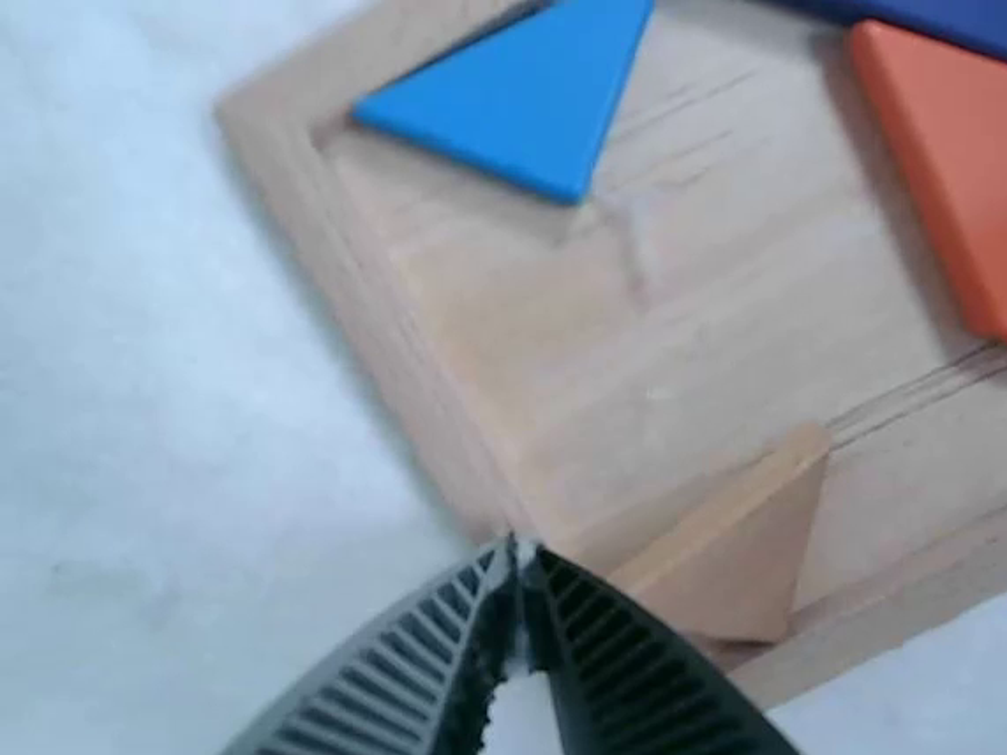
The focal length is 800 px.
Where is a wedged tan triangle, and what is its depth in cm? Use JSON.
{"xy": [734, 538], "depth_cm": 12.6}
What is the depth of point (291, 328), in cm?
11.7
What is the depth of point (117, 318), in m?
0.117
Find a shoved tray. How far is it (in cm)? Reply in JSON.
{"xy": [353, 267], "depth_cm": 11.6}
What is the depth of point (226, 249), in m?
0.114
